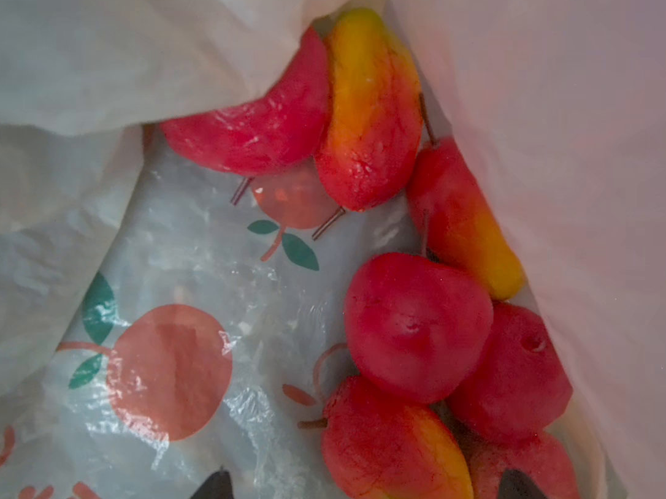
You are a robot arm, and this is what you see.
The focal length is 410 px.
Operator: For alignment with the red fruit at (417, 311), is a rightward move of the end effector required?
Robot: yes
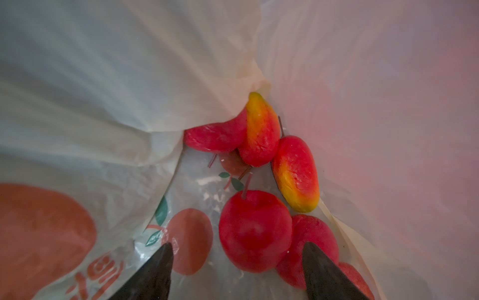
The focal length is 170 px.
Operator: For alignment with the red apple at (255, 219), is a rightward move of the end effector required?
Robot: yes
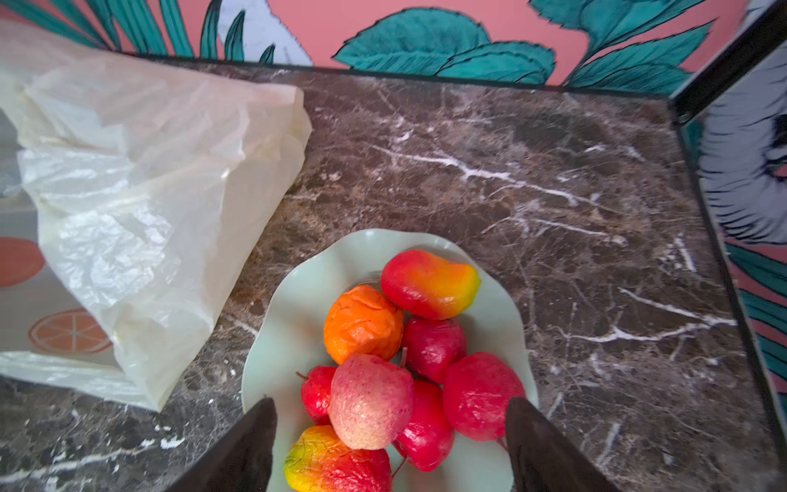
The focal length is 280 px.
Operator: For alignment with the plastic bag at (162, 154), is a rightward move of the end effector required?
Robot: no
